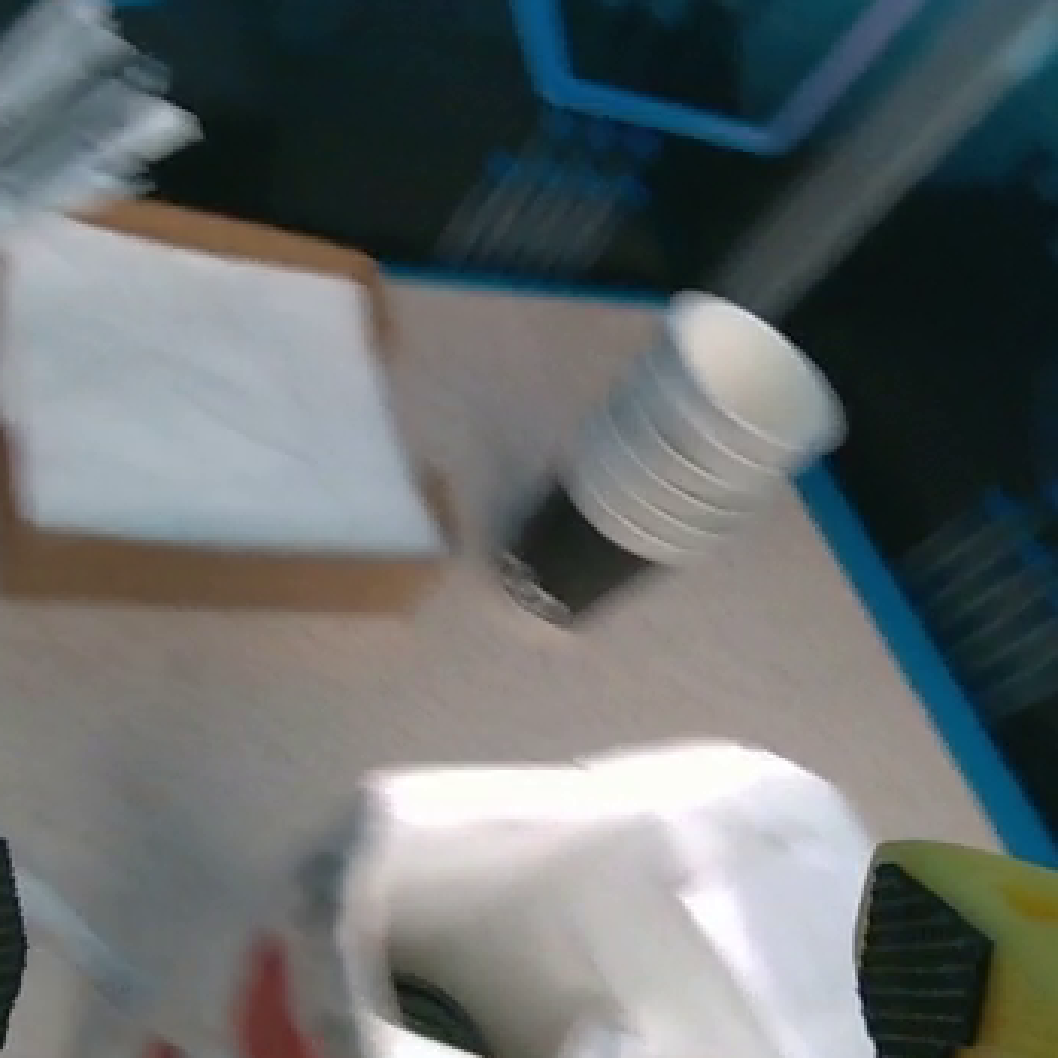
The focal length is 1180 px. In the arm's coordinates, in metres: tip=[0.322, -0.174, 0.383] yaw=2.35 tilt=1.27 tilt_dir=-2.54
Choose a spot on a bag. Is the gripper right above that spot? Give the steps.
Bag: pixel (547, 980)
Where the gripper would land: below the image
Gap right in the image ≈ 0.150 m
Gap up in the image ≈ 0.084 m
Image right, in the arm's axes = (cos(yaw), sin(yaw)) = (cos(2.35), sin(2.35)) = (-0.703, 0.711)
Image up, in the arm's axes = (-sin(yaw), cos(yaw)) = (-0.711, -0.703)
Move = gap right · image right + gap up · image up = 0.150 · (-0.703, 0.711) + 0.084 · (-0.711, -0.703) = (-0.165, 0.048) m
New position = tip + move = (0.322, -0.174) + (-0.165, 0.048) = (0.157, -0.126) m
Distance to move = √((-0.165)² + 0.048²) = 0.172 m
Lined up (within 0.02 m)? 0.172 ≥ 0.02, so no
